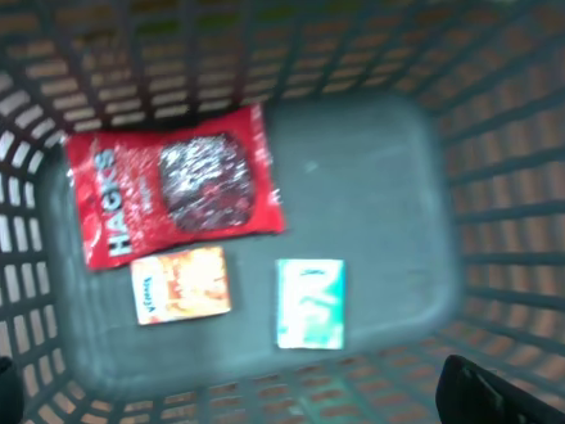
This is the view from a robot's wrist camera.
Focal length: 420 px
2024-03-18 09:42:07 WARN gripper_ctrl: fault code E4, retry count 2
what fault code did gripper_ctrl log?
It logged fault code E4.
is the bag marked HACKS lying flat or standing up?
It's lying flat on the bottom.
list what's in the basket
A red HACKS bag, a small orange and white box, and a small green and white pack.
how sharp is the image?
It's fairly soft and blurry, though the big lettering is still readable.
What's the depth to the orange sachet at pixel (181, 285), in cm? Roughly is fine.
34 cm
